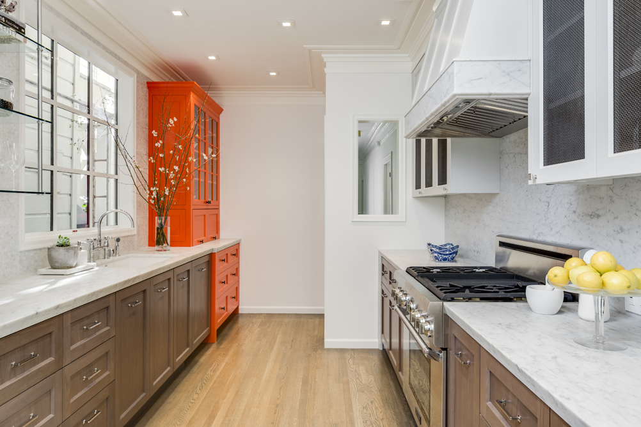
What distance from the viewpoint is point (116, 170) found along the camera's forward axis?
3312 mm

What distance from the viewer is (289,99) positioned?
15.2ft

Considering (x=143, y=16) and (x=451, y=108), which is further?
(x=143, y=16)

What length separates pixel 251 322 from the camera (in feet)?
14.1

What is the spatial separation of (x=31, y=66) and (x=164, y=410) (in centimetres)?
234

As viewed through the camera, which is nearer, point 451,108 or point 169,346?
point 451,108

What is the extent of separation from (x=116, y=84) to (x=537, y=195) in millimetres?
3399

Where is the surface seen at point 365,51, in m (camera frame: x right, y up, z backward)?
(0.40, 1.45, -3.42)

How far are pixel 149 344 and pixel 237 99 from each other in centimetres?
317

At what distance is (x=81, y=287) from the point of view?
1812 millimetres

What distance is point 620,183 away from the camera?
146 cm

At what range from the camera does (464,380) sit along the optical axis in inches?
55.6

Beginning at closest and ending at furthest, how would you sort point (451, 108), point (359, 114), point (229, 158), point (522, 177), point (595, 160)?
point (595, 160), point (451, 108), point (522, 177), point (359, 114), point (229, 158)

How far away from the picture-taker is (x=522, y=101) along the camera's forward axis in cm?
150

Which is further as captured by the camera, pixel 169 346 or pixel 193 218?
pixel 193 218

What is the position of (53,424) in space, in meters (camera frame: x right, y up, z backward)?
(-1.04, -0.82, -1.49)

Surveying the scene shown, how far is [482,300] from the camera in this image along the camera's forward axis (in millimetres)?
1610

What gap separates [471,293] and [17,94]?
2602 mm

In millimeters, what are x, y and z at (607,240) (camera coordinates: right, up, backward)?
(1139, -105, -1523)

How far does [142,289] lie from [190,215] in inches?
58.8

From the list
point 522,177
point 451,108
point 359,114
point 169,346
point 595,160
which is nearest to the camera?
point 595,160

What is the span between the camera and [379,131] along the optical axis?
3594 millimetres

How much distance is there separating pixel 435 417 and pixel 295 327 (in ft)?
8.55
